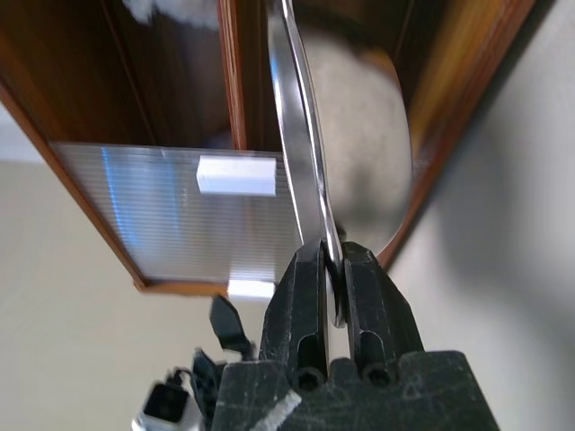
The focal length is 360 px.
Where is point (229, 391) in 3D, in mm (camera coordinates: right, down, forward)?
(-10, 31, 62)

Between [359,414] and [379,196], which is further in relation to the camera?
[379,196]

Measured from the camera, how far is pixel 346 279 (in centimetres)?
8.8

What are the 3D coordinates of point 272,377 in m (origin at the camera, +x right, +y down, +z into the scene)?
(-0.002, 0.029, 0.063)

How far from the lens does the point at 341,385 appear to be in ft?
0.199

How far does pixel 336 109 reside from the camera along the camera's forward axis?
0.379 ft

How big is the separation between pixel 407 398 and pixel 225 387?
0.031 m

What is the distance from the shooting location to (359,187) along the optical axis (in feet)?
0.396

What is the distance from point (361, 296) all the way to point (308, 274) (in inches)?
0.59

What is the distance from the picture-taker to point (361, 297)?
0.260 feet

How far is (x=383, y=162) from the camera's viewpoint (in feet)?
0.410

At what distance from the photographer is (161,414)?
34.9 cm

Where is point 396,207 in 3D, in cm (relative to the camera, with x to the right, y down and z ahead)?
(4.2, -0.3, 13.4)

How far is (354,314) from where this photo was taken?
0.075 meters

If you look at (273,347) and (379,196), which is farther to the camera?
(379,196)

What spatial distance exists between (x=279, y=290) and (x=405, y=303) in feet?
0.096

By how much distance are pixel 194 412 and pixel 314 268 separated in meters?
0.344

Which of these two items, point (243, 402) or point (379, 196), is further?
point (379, 196)

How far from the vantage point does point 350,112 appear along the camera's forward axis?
0.119 meters
